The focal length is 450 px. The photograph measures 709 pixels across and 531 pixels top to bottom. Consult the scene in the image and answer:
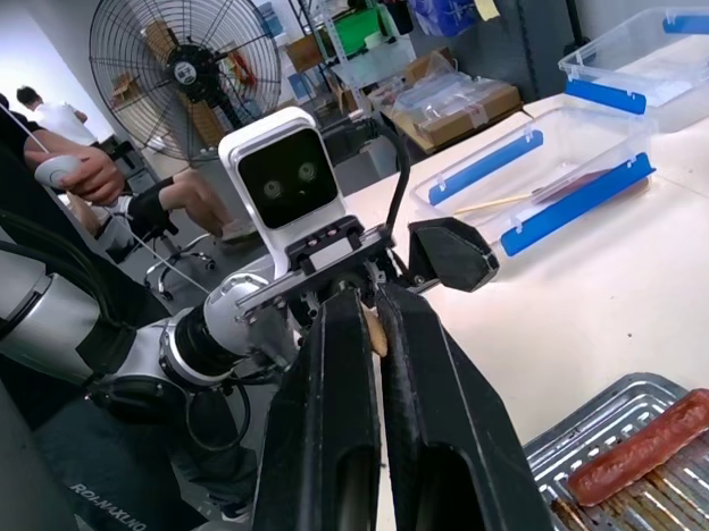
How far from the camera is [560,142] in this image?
0.545 m

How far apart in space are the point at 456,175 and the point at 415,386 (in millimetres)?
487

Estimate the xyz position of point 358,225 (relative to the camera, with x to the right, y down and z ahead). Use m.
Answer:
(0.002, -0.019, 0.211)

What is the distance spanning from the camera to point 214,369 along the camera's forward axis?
0.332 m

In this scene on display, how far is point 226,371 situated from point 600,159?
1.231 ft

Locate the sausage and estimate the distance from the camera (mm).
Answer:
(643, 447), 236 mm

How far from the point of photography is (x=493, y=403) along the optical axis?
0.215ft

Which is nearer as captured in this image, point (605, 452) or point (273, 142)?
point (273, 142)

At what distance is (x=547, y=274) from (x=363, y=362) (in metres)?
0.394

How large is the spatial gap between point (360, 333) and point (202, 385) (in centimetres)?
30.0

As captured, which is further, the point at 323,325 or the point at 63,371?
the point at 63,371

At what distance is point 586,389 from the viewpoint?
29.6cm

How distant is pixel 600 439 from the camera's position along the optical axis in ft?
0.854

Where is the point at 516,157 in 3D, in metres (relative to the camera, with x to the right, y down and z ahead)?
(0.193, -0.130, 0.536)

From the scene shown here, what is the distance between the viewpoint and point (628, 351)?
30.6cm

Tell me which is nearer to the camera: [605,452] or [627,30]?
[605,452]

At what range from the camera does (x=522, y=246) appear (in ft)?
1.308

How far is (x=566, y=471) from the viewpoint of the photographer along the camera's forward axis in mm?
254
